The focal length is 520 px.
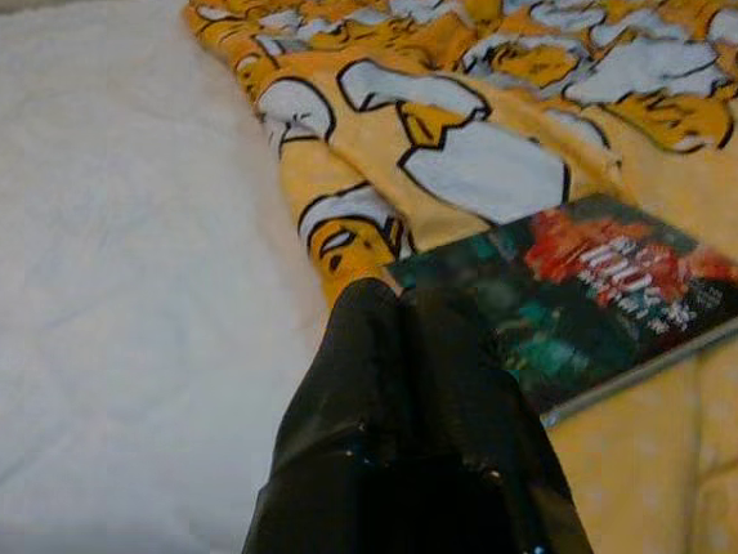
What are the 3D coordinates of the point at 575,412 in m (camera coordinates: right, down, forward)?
(0.103, 0.068, 0.265)

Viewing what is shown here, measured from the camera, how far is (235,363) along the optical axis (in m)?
0.334

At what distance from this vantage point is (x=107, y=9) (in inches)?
38.97

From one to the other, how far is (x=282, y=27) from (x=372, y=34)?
14.1 cm

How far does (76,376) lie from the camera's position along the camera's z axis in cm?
33.8

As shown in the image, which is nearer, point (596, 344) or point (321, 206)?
point (596, 344)

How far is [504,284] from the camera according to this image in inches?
12.64

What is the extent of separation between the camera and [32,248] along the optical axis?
0.438 m

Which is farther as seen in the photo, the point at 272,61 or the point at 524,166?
the point at 272,61

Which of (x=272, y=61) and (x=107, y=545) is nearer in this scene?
(x=107, y=545)

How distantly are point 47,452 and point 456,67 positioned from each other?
1.830ft

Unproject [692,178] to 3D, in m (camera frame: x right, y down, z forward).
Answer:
(0.257, -0.078, 0.418)

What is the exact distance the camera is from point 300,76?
47.6cm

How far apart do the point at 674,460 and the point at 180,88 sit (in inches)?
26.32

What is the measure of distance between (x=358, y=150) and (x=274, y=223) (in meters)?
0.096

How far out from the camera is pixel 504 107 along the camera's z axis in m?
0.459

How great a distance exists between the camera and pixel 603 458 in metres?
0.259

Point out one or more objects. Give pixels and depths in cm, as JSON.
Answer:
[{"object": "book", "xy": [585, 294], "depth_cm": 31.0}]
